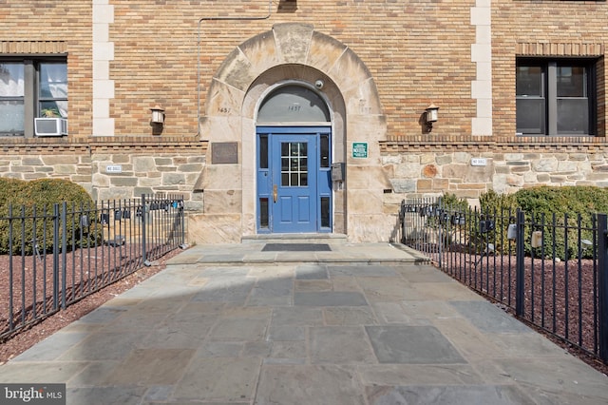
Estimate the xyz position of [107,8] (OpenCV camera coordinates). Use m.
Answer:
(-4.38, -4.34, 8.03)

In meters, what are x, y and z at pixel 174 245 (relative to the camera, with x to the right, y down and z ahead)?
(-2.73, 0.91, 7.56)

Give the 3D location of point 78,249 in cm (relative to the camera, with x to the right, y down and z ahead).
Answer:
(-444, 92, 707)

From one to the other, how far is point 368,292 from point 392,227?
12.7 feet

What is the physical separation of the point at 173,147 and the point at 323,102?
3637 mm

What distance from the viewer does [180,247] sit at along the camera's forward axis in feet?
25.0

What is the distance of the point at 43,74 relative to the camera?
8562 millimetres

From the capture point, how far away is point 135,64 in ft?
26.6

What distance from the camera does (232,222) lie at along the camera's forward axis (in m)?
8.14

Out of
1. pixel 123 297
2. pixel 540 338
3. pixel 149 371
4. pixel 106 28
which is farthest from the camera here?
pixel 106 28

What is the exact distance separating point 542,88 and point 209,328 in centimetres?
960

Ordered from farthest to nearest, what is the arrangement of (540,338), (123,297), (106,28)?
1. (106,28)
2. (123,297)
3. (540,338)

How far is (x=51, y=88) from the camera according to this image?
28.1 ft

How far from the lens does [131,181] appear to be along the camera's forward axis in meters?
8.13

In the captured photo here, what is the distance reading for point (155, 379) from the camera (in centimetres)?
252

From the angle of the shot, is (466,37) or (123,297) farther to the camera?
(466,37)

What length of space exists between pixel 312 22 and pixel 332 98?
5.73 ft

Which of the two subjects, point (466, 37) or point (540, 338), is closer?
point (540, 338)

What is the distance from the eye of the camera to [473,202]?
27.1 ft

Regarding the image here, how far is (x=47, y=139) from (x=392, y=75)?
7993 mm

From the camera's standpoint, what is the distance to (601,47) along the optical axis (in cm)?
852

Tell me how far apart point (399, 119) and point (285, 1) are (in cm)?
373

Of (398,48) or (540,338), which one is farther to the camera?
(398,48)
